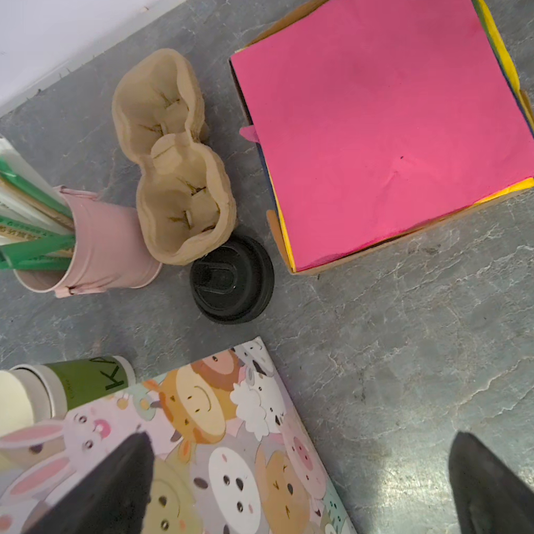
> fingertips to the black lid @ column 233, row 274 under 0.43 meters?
yes
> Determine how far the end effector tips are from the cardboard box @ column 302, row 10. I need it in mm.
about 330 millimeters
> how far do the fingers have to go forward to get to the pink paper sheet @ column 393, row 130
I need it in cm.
about 23.6 centimeters
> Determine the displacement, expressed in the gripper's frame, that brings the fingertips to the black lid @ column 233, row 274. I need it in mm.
67 millimeters to the left, 86 millimeters down and 247 millimeters forward
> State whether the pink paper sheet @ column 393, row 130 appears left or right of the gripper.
right
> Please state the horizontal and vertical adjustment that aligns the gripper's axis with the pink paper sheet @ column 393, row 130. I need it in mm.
76 millimeters to the right and 45 millimeters up
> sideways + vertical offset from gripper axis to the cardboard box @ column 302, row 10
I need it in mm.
2 millimeters to the right and 130 millimeters up
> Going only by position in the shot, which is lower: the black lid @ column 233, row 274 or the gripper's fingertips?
the gripper's fingertips
